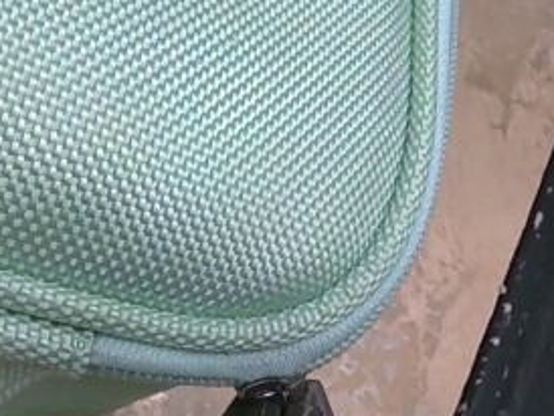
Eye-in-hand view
What's the range from the camera to the spot at pixel <530, 386>? Give it in millimetres.
Answer:
258 mm.
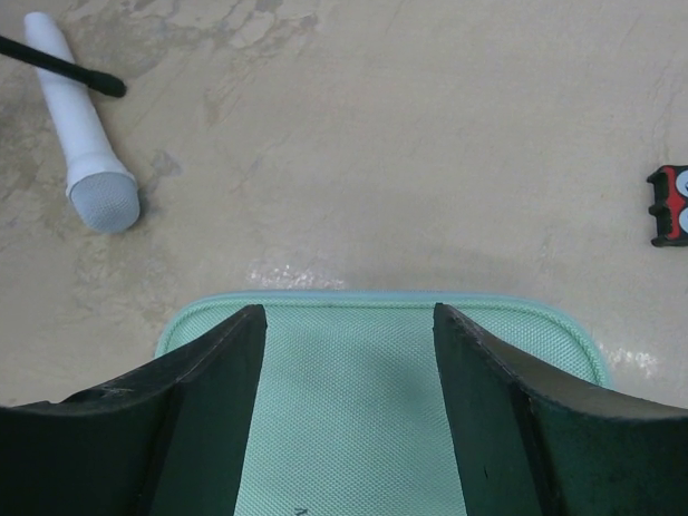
What's the range from the camera to the spot at pixel <331, 409>? Give it in millimetres.
Answer:
204 mm.
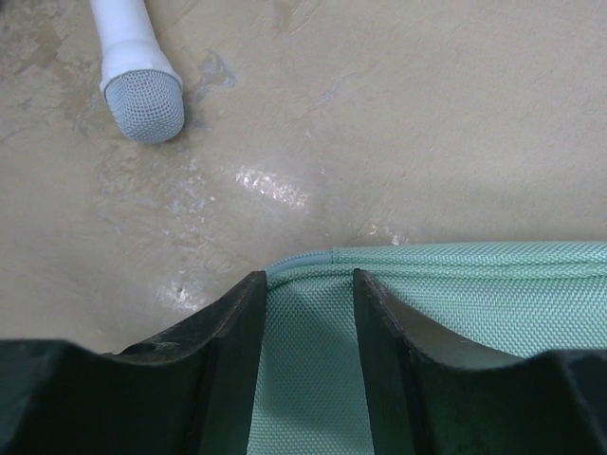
What's the range from the camera to the spot at pixel <383, 394>? Give it in millimetres.
Answer:
91 mm.
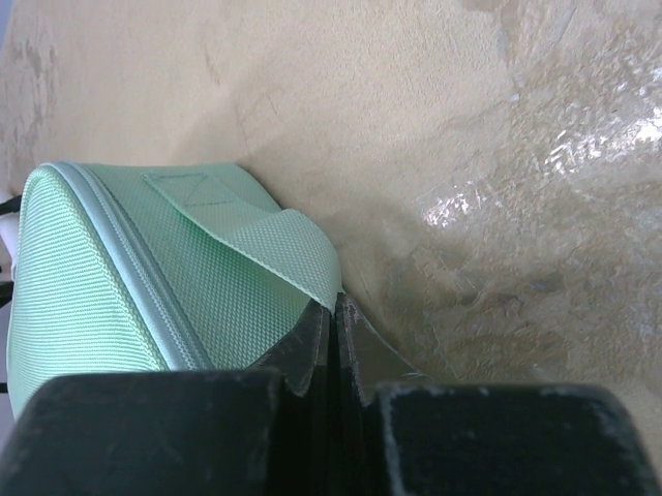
What's the range from the camera to the spot at pixel <455, 126>? Give it in millimetres.
Answer:
150 mm.
